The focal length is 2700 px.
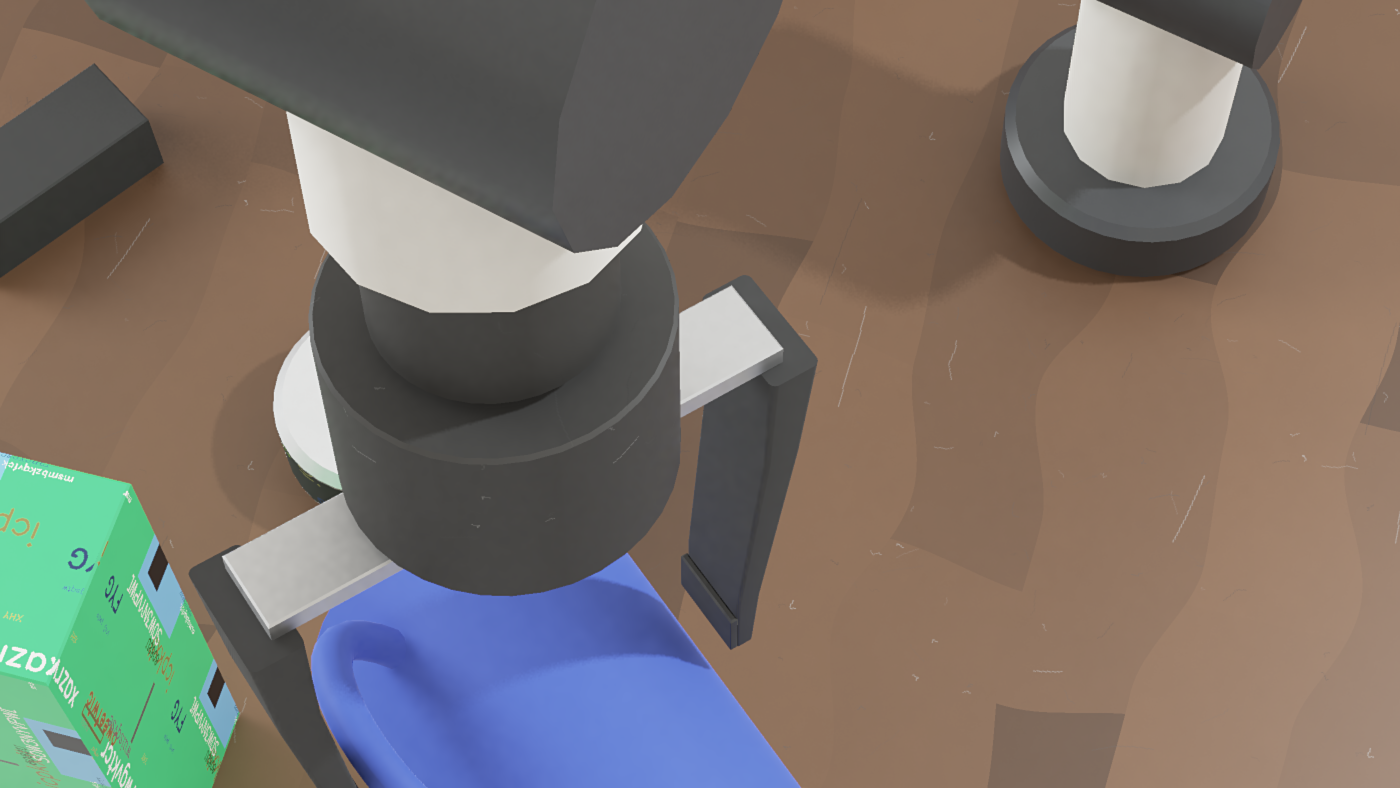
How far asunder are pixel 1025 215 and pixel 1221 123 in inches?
3.48

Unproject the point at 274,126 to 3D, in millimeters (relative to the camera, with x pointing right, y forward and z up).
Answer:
(-179, 1139, 113)

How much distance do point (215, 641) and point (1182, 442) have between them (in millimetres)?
382

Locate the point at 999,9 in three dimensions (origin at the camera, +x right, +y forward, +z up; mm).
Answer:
(128, 1159, 165)

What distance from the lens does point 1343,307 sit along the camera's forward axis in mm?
1086

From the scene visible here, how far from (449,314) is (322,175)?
0.041m

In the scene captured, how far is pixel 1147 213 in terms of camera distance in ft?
3.504

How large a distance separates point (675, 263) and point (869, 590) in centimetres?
16.4

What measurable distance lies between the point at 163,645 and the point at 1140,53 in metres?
0.412

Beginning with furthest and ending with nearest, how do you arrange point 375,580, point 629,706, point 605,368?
point 629,706, point 375,580, point 605,368

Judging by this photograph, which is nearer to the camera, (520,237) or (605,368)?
(520,237)

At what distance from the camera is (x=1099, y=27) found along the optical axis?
3.302 ft

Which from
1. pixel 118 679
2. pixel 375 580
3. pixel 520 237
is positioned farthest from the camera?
pixel 118 679

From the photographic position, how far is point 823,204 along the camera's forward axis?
1115mm

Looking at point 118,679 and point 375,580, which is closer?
point 375,580

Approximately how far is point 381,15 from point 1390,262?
0.774 meters

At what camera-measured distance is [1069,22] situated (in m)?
1.155

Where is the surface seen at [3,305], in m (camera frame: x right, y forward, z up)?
(-0.283, 1.101, 0.036)

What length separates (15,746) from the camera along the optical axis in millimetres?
877

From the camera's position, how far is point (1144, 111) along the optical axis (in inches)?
40.52

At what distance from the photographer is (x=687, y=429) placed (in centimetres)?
106.7

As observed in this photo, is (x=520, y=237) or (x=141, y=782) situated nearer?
(x=520, y=237)

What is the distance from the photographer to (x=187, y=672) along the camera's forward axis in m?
0.941
